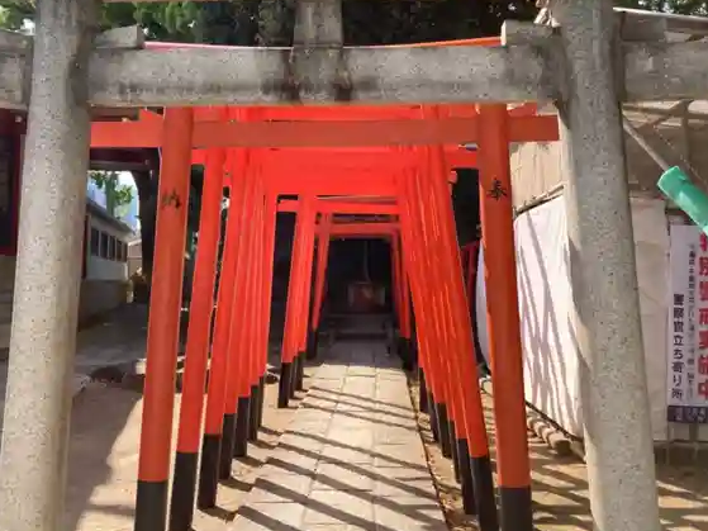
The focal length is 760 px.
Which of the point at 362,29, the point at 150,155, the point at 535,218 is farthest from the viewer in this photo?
the point at 150,155

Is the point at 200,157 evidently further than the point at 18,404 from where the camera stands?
Yes

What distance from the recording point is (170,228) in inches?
168

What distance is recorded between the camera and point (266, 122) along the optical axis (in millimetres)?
4547

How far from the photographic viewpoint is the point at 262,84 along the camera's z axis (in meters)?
3.11

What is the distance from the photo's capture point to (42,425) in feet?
10.0

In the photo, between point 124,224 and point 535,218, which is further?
point 124,224

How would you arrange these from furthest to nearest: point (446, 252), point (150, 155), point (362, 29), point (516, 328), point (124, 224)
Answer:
point (124, 224), point (150, 155), point (362, 29), point (446, 252), point (516, 328)

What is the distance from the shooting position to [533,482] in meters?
7.03

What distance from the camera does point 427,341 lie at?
8042mm

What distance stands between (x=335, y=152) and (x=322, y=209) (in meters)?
4.42

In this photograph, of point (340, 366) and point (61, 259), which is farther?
point (340, 366)

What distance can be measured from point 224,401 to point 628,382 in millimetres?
3974

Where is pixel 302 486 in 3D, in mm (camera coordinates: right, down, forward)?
(-419, 1773, 6189)

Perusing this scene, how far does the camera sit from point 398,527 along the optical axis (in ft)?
17.0

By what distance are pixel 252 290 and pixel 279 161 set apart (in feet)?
4.37

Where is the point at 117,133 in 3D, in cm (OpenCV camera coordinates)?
(-148, -82, 470)

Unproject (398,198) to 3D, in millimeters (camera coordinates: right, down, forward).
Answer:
(547, -830, 9385)

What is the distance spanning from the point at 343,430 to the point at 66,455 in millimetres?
5604

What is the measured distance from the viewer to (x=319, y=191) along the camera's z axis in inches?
360

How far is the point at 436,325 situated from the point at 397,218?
263 inches

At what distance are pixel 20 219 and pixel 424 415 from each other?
7764mm

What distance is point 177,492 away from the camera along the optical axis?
5506 mm
